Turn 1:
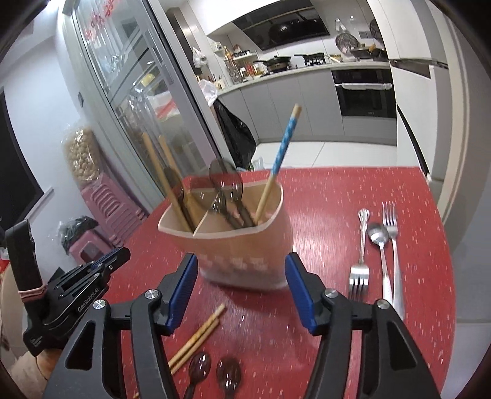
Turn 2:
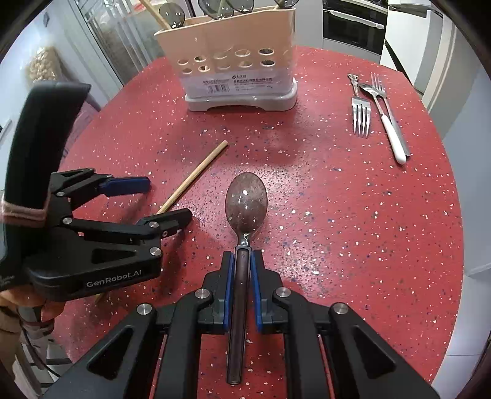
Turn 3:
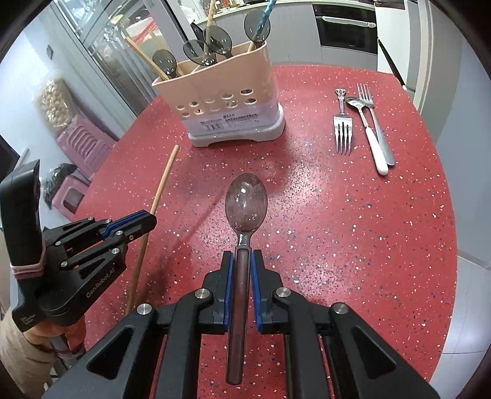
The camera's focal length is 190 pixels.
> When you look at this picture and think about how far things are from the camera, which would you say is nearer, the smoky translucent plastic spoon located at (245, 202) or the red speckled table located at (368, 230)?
The smoky translucent plastic spoon.
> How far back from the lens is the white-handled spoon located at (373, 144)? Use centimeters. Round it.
19cm.
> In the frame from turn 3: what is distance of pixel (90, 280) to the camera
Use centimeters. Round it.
9cm.
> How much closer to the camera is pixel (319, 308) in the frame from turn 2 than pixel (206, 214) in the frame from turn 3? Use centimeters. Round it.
16cm.
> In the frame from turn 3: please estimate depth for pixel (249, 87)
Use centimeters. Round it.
19cm.
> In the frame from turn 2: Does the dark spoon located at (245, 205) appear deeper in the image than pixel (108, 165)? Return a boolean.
False
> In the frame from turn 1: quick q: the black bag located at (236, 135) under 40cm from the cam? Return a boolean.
False
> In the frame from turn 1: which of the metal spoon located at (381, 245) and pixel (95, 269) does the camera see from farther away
The metal spoon located at (381, 245).
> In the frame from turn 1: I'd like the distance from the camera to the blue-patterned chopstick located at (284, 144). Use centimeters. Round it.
18cm.
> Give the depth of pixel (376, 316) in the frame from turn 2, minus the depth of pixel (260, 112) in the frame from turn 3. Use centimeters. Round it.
-11cm.
